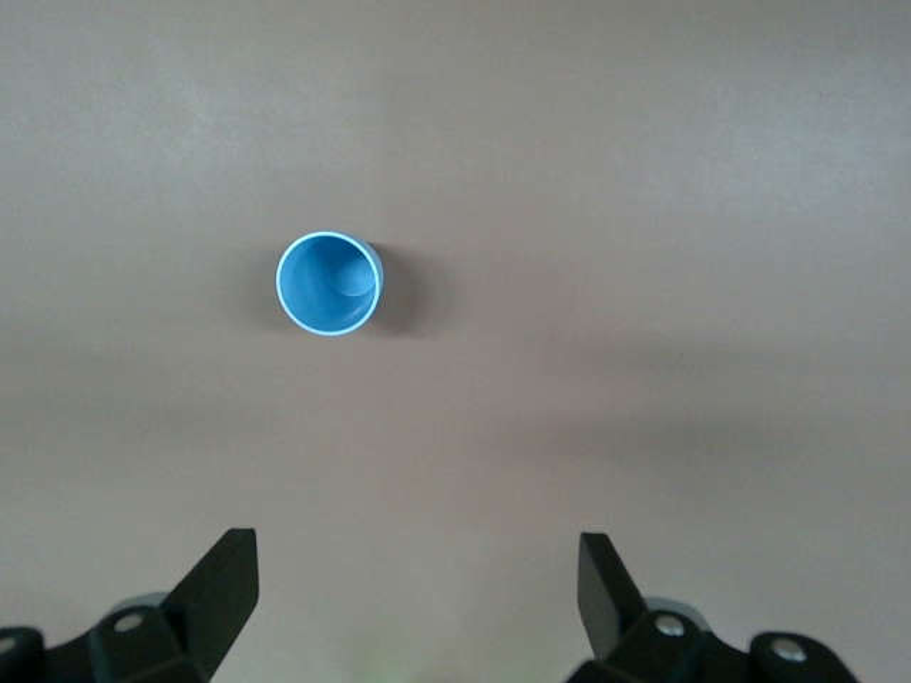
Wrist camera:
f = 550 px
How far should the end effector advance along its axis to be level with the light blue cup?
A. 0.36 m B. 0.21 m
A.

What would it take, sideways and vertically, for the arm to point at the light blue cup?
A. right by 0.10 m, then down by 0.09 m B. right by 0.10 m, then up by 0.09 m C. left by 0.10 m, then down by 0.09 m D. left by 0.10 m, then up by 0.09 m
D.

